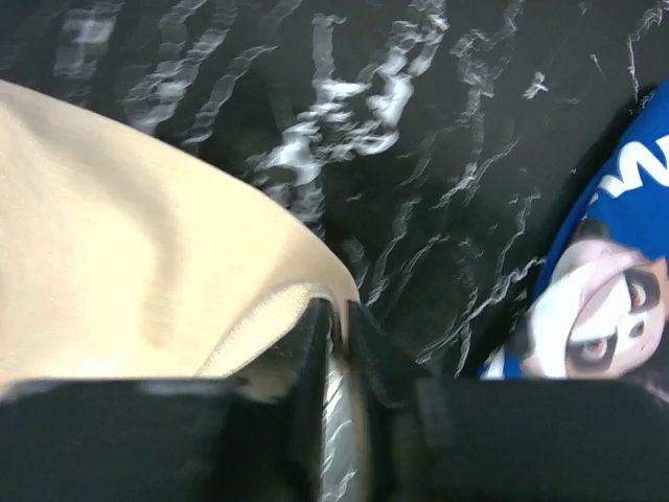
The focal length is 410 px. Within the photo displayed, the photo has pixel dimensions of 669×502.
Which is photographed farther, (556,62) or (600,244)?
(556,62)

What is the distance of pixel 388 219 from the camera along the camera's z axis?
248 millimetres

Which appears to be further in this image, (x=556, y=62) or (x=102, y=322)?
(x=102, y=322)

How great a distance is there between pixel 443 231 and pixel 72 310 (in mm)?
237

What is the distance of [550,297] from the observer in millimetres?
206

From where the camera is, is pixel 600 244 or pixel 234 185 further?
pixel 234 185

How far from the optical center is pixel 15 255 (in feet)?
0.834

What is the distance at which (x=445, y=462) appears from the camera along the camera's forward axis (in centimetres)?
4.1

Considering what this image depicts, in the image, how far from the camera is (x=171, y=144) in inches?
10.17

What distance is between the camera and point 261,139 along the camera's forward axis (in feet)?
0.835

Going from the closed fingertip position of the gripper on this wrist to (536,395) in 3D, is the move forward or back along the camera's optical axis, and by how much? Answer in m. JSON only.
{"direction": "back", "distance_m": 0.116}

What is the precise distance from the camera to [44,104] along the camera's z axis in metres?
0.248

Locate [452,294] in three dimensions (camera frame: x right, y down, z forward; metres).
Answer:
(0.068, 0.023, 0.245)

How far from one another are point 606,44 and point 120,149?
0.958 feet

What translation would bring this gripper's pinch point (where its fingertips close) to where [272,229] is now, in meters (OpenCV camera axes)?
(-0.038, -0.035, 0.096)

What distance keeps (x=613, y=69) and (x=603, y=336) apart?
154 millimetres

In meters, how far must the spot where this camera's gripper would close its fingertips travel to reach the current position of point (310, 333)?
0.040

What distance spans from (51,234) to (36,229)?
0.034 feet

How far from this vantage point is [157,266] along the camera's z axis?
252mm

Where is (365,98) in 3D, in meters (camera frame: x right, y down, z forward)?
(0.016, -0.095, 0.248)

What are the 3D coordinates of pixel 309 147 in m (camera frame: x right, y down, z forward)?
(-0.018, -0.066, 0.252)

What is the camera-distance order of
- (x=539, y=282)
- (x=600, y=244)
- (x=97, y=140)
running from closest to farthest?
1. (x=600, y=244)
2. (x=539, y=282)
3. (x=97, y=140)

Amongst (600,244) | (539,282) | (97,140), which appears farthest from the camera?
(97,140)

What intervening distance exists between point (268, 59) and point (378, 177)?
10.1 centimetres

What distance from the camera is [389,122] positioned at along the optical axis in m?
0.247

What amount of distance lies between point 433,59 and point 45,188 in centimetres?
24.9

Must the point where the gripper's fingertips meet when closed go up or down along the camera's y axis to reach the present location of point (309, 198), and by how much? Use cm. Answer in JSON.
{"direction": "up", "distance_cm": 5.5}
